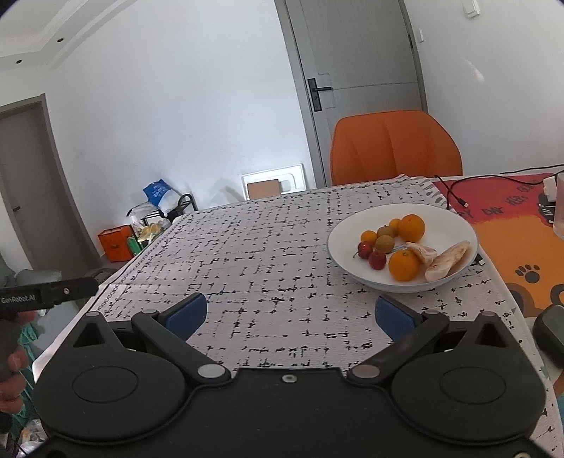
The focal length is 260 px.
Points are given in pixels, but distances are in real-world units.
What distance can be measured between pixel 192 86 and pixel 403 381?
209.8 cm

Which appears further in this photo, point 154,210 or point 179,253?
point 154,210

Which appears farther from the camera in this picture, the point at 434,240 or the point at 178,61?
the point at 178,61

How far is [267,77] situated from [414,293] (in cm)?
175.9

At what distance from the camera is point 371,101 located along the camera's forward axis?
157.3 centimetres

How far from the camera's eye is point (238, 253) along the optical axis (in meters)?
0.448

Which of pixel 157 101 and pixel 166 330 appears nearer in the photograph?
pixel 166 330

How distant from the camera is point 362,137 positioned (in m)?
0.831

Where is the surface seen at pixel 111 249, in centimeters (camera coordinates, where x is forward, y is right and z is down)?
(227.8, -185.4, 18.0)

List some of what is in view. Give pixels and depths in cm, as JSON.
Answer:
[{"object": "bowl", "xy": [353, 262], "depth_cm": 34.6}]

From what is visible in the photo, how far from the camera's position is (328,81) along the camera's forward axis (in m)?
1.550

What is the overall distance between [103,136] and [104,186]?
0.517 meters

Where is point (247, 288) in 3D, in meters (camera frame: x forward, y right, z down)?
(0.365, -0.059, 0.078)

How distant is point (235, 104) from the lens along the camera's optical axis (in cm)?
169.8

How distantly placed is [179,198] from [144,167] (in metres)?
0.468

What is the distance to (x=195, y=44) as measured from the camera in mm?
1484

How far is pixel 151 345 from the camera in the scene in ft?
0.220

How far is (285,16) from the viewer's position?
134.4cm
